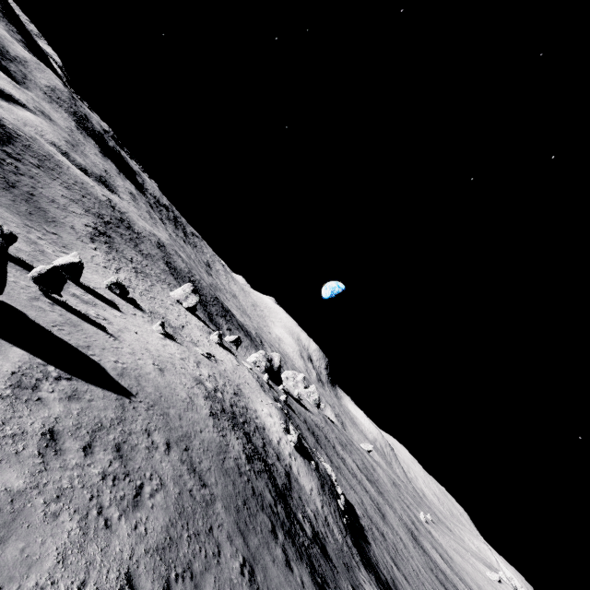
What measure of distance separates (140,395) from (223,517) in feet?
20.7

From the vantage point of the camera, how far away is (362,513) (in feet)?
156

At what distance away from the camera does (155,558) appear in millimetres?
7164

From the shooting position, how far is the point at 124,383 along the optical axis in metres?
13.4

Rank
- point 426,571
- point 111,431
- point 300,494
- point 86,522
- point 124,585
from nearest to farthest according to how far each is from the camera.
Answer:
point 124,585
point 86,522
point 111,431
point 300,494
point 426,571

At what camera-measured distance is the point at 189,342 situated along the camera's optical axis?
3953 cm

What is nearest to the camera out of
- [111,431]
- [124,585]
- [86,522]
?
[124,585]

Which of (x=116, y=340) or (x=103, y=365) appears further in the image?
(x=116, y=340)

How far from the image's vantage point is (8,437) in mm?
6809

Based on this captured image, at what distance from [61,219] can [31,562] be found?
51263 millimetres

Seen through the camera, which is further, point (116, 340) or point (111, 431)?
point (116, 340)

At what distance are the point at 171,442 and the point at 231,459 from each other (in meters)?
5.25

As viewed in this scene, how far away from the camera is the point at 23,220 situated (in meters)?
33.8

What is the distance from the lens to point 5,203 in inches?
1300

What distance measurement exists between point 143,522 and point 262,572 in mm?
5503

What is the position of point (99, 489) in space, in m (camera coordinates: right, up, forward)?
(-5.01, -4.99, 7.55)

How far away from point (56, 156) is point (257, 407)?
73191 millimetres

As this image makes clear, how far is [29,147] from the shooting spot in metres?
53.0

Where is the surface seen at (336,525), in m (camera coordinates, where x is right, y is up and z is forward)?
(3.78, -21.20, 27.19)

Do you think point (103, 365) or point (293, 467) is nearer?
point (103, 365)

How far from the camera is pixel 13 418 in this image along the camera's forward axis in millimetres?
7328

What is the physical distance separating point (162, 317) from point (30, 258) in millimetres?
19222

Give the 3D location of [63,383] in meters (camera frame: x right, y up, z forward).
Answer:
(-7.88, -2.99, 10.03)
